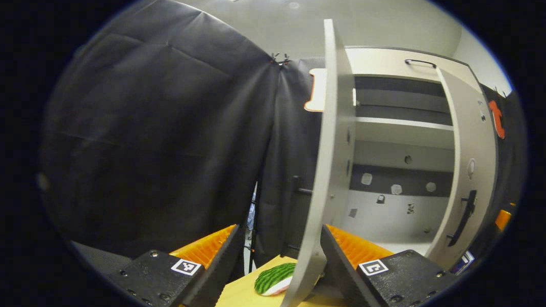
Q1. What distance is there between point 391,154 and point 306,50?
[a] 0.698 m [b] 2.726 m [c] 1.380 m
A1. [c] 1.380 m

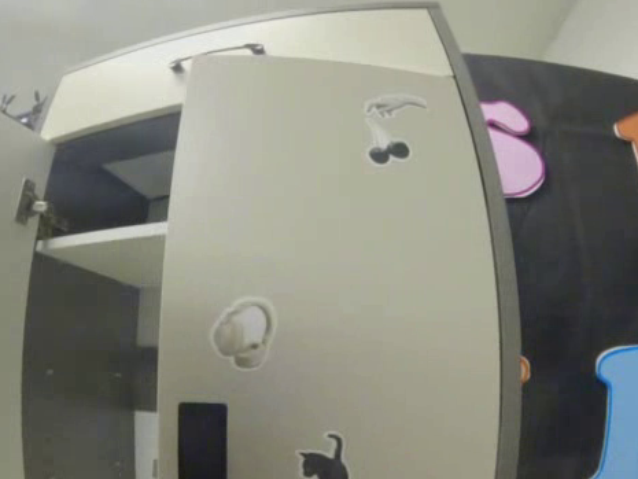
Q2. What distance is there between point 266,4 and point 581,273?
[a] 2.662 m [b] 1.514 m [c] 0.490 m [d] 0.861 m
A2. [b] 1.514 m

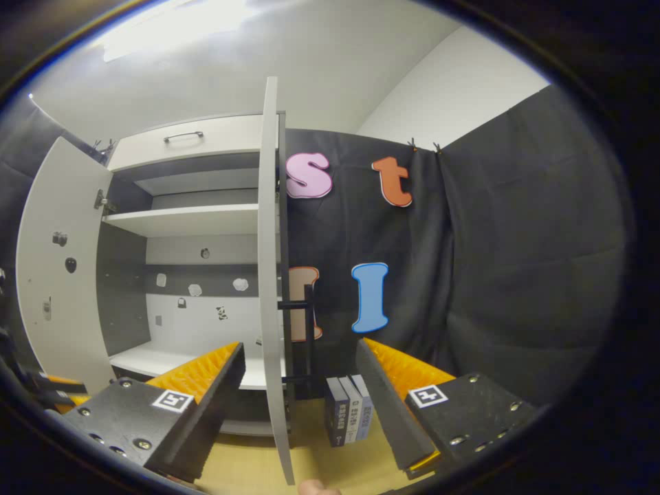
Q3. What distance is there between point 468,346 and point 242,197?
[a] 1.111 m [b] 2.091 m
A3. [a] 1.111 m

